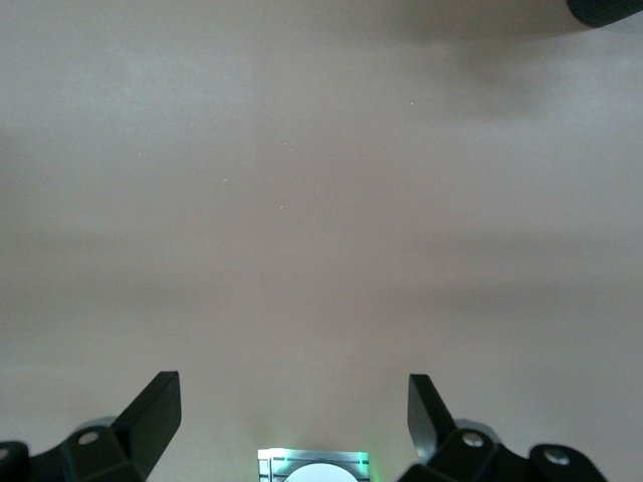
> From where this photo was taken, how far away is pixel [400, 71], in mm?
520mm
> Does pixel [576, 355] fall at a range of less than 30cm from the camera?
no
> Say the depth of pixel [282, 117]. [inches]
21in
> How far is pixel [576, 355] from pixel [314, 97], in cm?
57cm
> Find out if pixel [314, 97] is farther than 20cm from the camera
yes
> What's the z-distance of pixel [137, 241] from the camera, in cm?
60cm
